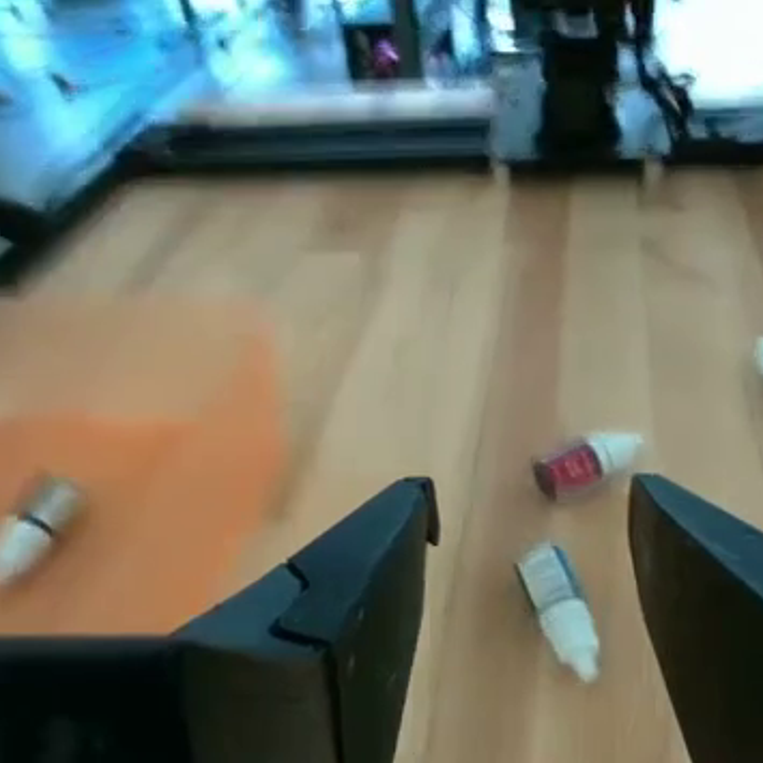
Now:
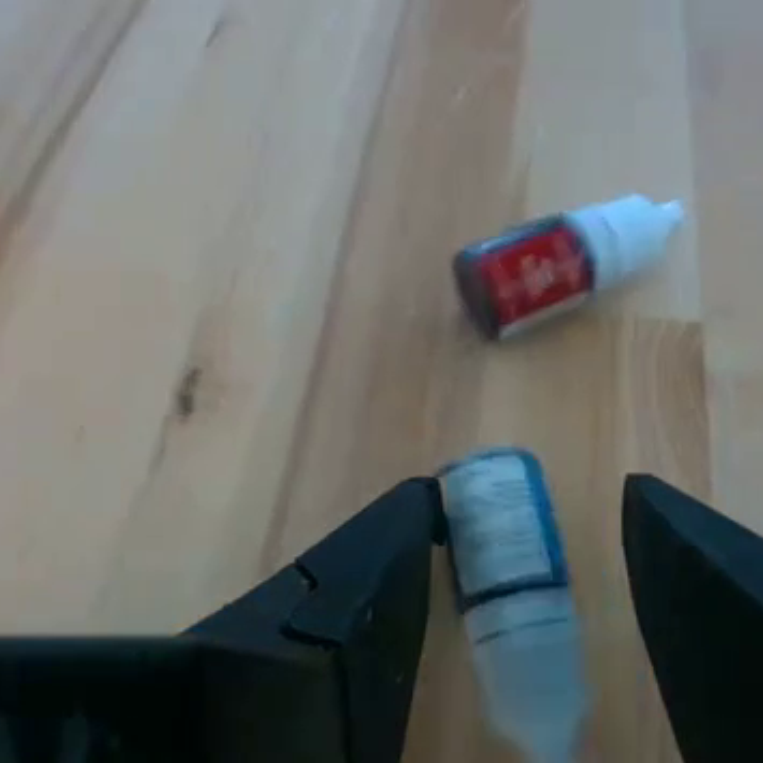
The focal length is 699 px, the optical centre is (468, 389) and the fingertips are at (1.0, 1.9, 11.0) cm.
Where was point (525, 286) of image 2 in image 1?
[568, 473]
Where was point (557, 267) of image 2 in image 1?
[583, 465]
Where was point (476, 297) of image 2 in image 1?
[543, 480]
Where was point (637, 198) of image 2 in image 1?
[621, 430]
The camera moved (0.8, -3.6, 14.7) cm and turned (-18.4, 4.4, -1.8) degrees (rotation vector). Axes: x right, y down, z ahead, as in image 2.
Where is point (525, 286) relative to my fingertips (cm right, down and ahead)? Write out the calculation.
In image 1: (568, 473)
Lens distortion: small
With the camera's turn undone = (568, 473) rotated by (18.4, -4.4, 1.8) degrees = (515, 249)
Shift in y = 249 − 286 = -37 px
Pixels from centre = 249 − 389 = -140 px
Depth = (focal length × move down − pixels from centre × move ahead) / shift = (699 × (-3.6) − (-140) × 14.7) / (-37) = (-2516.4 − (-2058)) / (-37) = -458.4 / (-37) = 12.4 cm
Right of the camera = (x − centre x) × depth / focal length = (525 − 468) × 12.4 / 699 = 1.0 cm
Down from the camera = (y − centre y) × depth / focal length = (286 − 389) × 12.4 / 699 = -1.8 cm
From the fingertips = (right, down, depth) − fingertips = (1.0, -1.8, 12.4) − (1.0, 1.9, 11.0) = (0.0, -3.7, 1.4) cm
Between the fingers? no
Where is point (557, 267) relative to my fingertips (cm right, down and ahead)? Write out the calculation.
In image 1: (583, 465)
Lens distortion: small, but the point shifts too little to triangulate reliably
Estimated depth ≈ 13.3 cm
Right of the camera = (x − centre x) × depth / focal length = (557 − 468) × 13.3 / 699 = 1.7 cm
Down from the camera = (y − centre y) × depth / focal length = (267 − 389) × 13.3 / 699 = -2.3 cm
From the fingertips = (right, down, depth) − fingertips = (1.7, -2.3, 13.3) − (1.0, 1.9, 11.0) = (0.7, -4.2, 2.3) cm
Between the fingers? no
